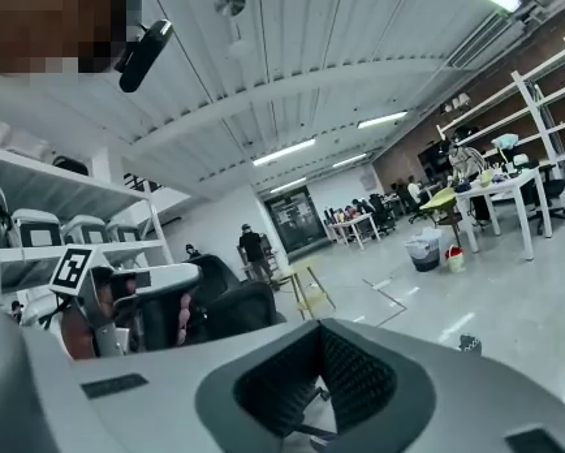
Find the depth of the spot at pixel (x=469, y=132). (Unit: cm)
265.1cm
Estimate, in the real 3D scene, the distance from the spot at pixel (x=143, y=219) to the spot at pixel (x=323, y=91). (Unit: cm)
465.6cm
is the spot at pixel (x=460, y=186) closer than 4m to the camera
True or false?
True
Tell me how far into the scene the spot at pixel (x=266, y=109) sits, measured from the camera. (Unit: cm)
285.3cm
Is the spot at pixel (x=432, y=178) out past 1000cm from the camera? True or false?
False
